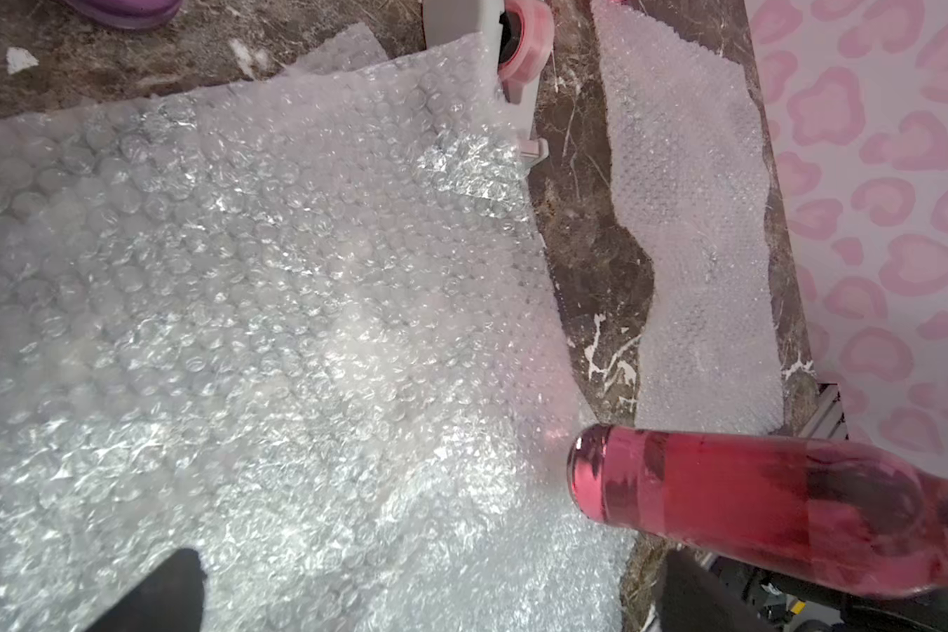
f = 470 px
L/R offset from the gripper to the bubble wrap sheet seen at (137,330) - 11.6 centimetres left
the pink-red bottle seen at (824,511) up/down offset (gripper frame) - 5.7 centimetres down
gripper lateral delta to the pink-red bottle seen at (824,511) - 15.1 centimetres right
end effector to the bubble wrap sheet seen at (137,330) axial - 10.3 centimetres
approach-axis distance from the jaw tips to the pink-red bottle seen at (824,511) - 6.4 centimetres
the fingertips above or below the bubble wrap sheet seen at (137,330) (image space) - below
